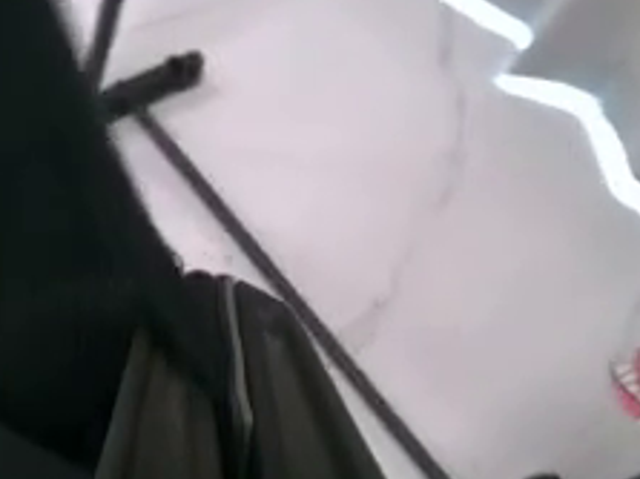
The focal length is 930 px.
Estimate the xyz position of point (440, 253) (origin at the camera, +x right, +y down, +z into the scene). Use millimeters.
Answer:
(153, 20, 1307)

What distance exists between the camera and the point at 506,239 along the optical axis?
4.472 feet

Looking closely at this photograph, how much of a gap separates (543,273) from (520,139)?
229 mm

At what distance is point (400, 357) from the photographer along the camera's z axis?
119.4 cm

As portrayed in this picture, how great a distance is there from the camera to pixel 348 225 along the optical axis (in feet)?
4.183

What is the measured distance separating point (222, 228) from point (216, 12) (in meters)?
0.371

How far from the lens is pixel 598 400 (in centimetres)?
127.9

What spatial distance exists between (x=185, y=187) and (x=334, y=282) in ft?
0.744

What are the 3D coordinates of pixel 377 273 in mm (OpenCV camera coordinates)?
(68, 45, 1250)

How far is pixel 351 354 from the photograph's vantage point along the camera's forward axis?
1.167 meters

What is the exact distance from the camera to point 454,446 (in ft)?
3.794

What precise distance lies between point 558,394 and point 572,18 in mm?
559

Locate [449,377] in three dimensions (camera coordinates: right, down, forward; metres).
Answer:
(0.155, 0.173, 1.207)

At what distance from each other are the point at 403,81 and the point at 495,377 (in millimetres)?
473

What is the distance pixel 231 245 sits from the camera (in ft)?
3.871

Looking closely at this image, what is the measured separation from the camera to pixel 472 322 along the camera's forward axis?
1266 mm

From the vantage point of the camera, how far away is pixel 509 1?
156.7 centimetres

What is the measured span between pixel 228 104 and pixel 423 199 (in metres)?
0.300
